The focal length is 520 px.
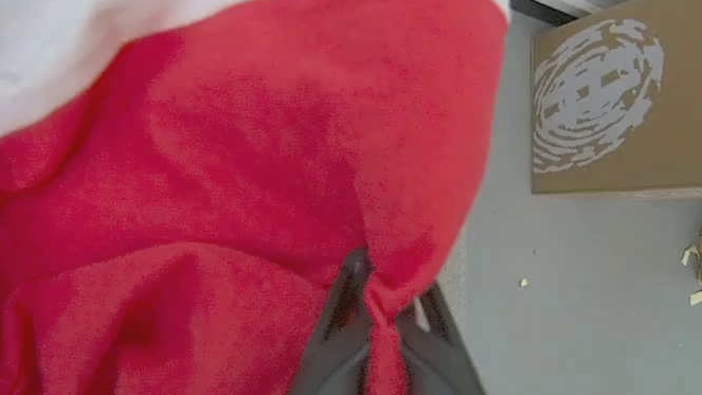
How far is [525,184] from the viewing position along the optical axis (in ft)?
2.656

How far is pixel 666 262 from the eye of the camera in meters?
0.960

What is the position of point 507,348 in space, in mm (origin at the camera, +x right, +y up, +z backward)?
(239, -230, -760)

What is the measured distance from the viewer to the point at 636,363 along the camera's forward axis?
2.943ft

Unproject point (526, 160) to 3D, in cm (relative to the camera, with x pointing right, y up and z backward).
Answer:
(28.0, 6.0, -81.4)

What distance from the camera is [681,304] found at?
97.3 cm

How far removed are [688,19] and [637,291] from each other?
0.513 m

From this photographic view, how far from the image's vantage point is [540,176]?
0.805 metres

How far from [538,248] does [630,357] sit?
309mm

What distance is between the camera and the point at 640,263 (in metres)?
0.923

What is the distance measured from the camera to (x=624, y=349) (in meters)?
0.884

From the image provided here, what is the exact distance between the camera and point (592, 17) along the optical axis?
0.732 meters

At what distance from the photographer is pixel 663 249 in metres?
0.959

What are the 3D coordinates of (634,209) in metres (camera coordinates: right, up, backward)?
(0.523, -0.020, -0.919)
